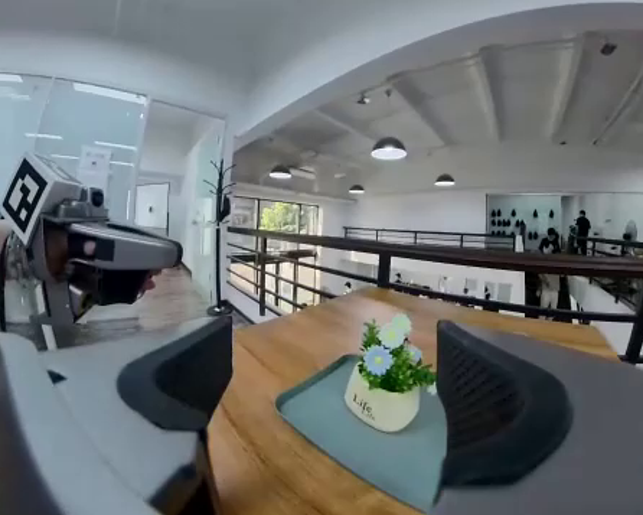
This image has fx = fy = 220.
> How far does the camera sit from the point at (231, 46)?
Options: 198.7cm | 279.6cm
198.7cm
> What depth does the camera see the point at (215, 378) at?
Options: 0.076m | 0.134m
0.076m
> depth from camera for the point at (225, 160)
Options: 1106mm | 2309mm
2309mm
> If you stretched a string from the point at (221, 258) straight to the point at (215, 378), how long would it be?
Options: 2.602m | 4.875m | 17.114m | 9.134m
2.602m
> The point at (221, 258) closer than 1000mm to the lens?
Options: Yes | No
No
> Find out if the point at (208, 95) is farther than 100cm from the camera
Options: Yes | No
Yes
